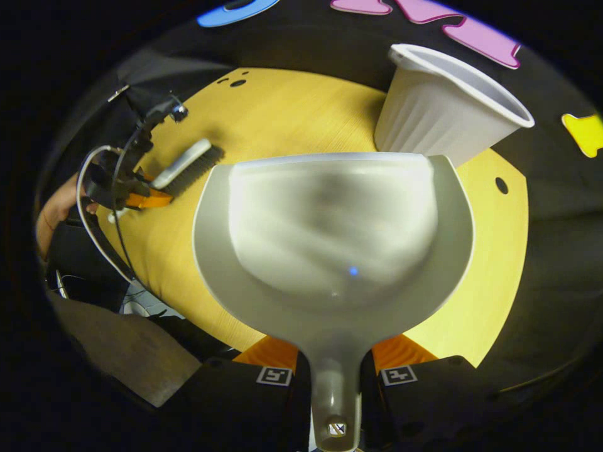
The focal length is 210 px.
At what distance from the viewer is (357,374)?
0.073 metres

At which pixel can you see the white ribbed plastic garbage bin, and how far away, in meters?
(446, 107), 0.163 meters

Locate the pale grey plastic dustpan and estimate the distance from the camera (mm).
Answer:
[332, 251], 154 mm

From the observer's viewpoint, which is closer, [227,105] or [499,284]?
[499,284]

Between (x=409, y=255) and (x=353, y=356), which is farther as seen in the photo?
(x=409, y=255)

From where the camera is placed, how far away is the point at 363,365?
74mm

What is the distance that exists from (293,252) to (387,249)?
0.075m

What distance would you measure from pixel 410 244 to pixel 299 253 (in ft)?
0.291

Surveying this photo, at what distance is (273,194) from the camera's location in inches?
6.66

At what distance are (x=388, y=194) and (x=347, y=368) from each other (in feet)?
0.469

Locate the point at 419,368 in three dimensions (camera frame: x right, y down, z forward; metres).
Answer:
(0.047, 0.070, 0.054)

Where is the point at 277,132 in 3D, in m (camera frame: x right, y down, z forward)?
(-0.059, -0.234, 0.400)

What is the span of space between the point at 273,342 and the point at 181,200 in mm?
400

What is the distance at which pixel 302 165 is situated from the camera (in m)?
0.159

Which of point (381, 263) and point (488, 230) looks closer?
point (381, 263)

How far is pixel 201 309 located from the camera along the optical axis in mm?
325

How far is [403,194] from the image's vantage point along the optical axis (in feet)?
0.480

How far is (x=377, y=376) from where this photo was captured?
6.0 cm

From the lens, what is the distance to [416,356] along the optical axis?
0.068 m
